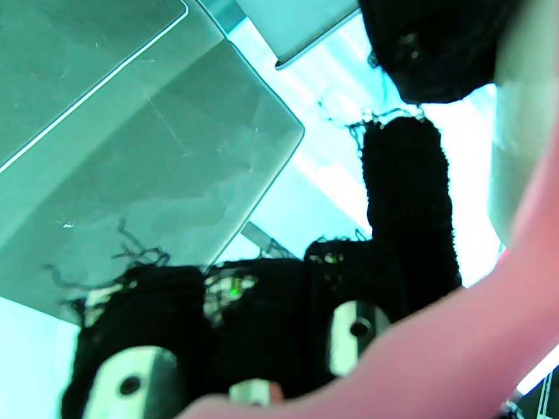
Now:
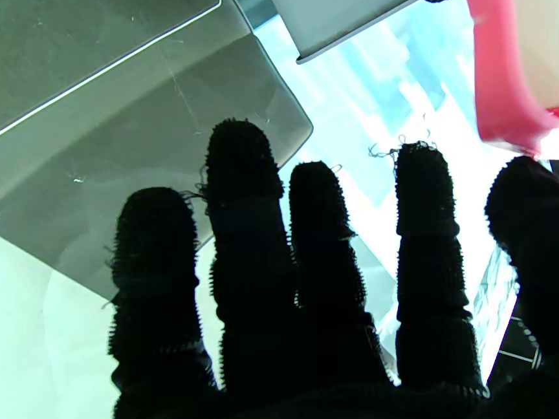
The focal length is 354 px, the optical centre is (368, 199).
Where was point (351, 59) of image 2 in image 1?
[337, 52]
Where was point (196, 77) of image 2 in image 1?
[174, 96]
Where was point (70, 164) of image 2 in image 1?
[57, 210]
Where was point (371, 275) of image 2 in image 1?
hidden
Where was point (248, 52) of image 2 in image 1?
[225, 59]
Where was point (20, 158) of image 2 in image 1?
[4, 213]
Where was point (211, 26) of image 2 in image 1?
[182, 39]
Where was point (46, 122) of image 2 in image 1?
[24, 170]
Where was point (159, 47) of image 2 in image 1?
[130, 71]
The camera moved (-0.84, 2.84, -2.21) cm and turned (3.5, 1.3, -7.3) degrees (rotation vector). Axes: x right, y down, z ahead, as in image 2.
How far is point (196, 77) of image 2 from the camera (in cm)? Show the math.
Same point in image 1: (174, 96)
Lens distortion: small
Corrected for the turn = (174, 96) rotated by (-3.5, -1.3, 7.3) degrees = (180, 94)
Parallax in y = 94 - 77 = 17 px
Pixels from centre = 94 - 199 = -105 px
Depth = (focal length · move down - pixels from centre · move ahead) / parallax = (354 · 2.84 - (-105) · (-2.21)) / 17 = (1005.36 - 232.05) / 17 = 773.31 / 17 = 45.5 cm
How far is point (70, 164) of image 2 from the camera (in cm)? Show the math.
Same point in image 1: (57, 210)
Lens distortion: small
Corrected for the turn = (57, 210) rotated by (-3.5, -1.3, 7.3) degrees = (42, 191)
Parallax in x = 42 - 70 = -28 px
Pixels from centre = 42 - 368 = -326 px
Depth = (focal length · move right - pixels from centre · move ahead) / parallax = (354 · (-0.84) - (-326) · (-2.21)) / (-28) = (-297.36 - 720.46) / (-28) = -1017.82 / (-28) = 36.4 cm
